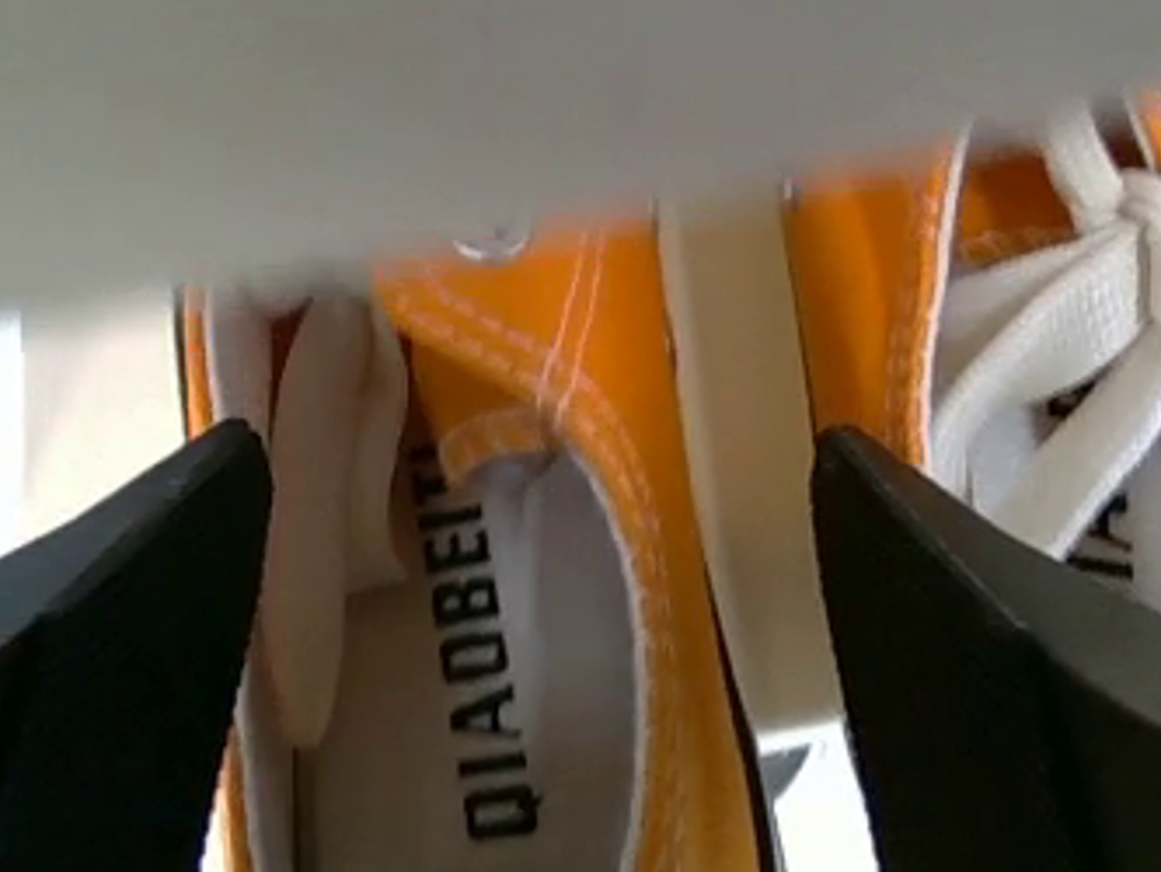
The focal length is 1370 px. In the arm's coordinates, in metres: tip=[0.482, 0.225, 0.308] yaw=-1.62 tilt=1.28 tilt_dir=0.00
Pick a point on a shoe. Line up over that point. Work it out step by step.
Shoe: pixel (1075, 315)
Where the gripper would land: (565, 508)
Offset right in the picture: about 0.058 m
Offset up in the picture: about 0.013 m
Picture right, in the arm's axes = (cos(yaw), sin(yaw)) = (cos(-1.62), sin(-1.62)) = (-0.049, -0.999)
Picture up, in the arm's axes = (-sin(yaw), cos(yaw)) = (0.999, -0.049)
Move = offset right * picture right + offset up * picture up = 0.058 * (-0.049, -0.999) + 0.013 * (0.999, -0.049) = (0.010, -0.059) m
Target = tip + move = (0.482, 0.225) + (0.010, -0.059) = (0.492, 0.166) m
Distance to move = sqrt(0.010^2 + (-0.059)^2) = 0.060 m
Lined up already (within 0.02 m)? 0.060 >= 0.02, so no
